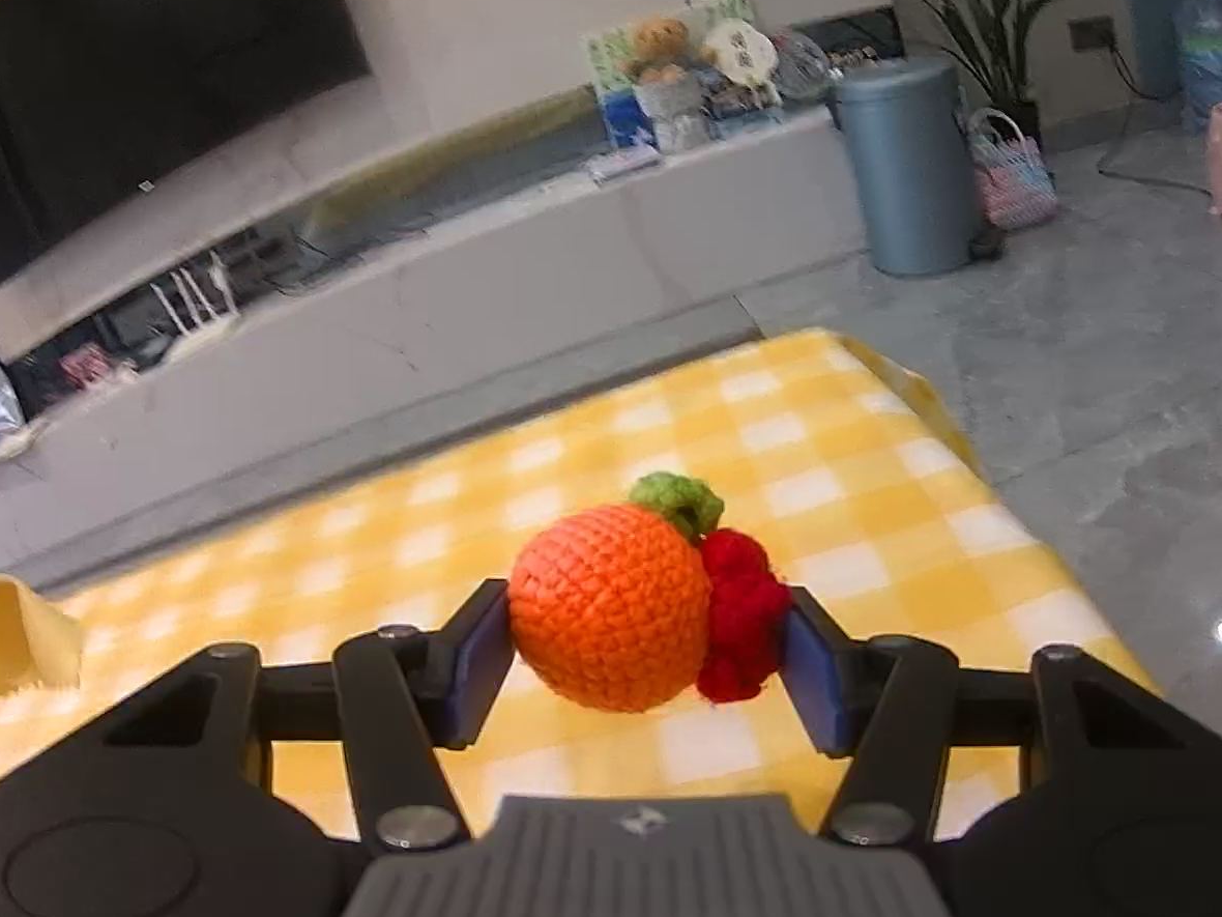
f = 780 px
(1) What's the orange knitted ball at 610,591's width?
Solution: 3 cm
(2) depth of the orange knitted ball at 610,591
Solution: 11 cm
